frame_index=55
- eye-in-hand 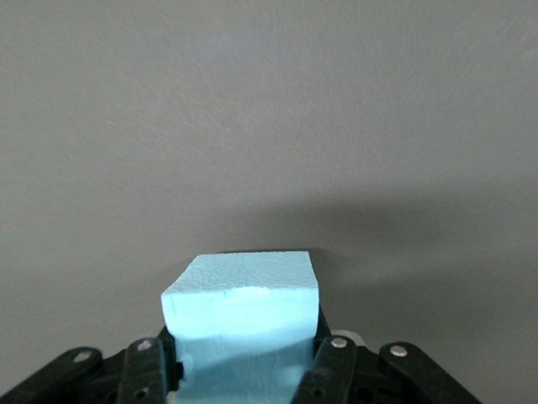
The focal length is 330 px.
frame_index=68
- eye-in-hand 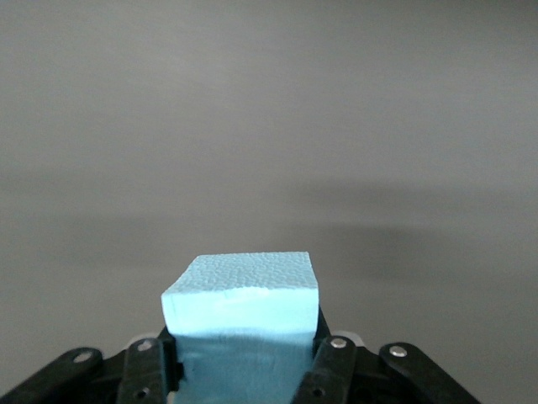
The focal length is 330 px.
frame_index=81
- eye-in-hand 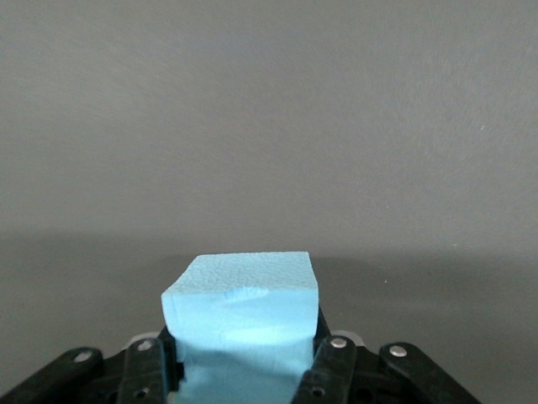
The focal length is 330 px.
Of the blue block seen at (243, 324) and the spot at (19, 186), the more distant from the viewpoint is the spot at (19, 186).
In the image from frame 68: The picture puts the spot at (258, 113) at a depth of 38.0 cm.
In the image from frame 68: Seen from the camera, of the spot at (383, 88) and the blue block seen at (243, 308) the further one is the spot at (383, 88).
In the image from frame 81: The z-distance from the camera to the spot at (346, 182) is 20.8 cm.
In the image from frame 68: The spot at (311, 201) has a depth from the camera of 40.6 cm.
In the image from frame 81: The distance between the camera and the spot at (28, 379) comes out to 9.7 cm.
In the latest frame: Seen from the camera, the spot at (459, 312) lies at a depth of 21.5 cm.
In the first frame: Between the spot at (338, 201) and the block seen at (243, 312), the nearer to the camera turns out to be the block seen at (243, 312).
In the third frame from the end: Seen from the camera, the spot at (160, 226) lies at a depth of 19.2 cm.
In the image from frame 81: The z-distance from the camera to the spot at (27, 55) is 20.1 cm.
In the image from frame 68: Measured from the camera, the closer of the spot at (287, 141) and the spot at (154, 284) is the spot at (287, 141).
